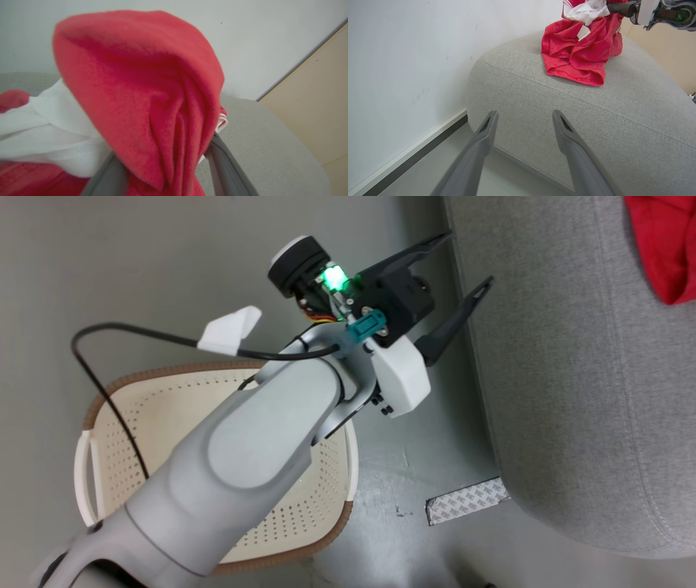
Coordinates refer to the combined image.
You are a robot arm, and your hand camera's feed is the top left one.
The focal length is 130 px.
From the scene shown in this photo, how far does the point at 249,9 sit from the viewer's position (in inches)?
14.94

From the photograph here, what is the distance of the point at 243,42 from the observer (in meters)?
0.466

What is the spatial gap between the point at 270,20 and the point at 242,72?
206 millimetres

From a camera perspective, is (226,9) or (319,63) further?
(319,63)

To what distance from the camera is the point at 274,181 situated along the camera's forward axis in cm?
25.2

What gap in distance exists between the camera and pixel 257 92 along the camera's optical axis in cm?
77.1

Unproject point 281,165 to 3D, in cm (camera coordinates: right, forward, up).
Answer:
(24.9, 29.4, -13.1)

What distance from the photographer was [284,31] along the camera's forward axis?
48.8cm

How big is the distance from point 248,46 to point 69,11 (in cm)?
53.8

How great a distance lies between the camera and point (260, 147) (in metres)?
0.312

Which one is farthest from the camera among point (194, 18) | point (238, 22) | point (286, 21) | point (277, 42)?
point (277, 42)

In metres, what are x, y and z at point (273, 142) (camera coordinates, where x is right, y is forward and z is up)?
(0.270, 0.349, -0.094)

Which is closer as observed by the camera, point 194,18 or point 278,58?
point 194,18

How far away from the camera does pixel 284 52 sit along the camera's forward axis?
58.9cm

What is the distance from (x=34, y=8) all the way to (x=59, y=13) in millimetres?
41

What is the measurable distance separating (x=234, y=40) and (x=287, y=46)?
0.326 meters

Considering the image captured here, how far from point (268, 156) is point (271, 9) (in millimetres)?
446

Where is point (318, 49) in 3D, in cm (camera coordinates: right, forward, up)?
(74.1, 62.9, 29.5)

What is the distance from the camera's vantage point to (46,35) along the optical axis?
0.896ft

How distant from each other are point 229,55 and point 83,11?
45.0cm

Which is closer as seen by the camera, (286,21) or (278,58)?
(286,21)

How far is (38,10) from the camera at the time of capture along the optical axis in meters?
0.239

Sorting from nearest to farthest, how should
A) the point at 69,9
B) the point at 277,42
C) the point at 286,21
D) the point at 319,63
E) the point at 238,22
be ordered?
the point at 69,9 < the point at 238,22 < the point at 286,21 < the point at 277,42 < the point at 319,63
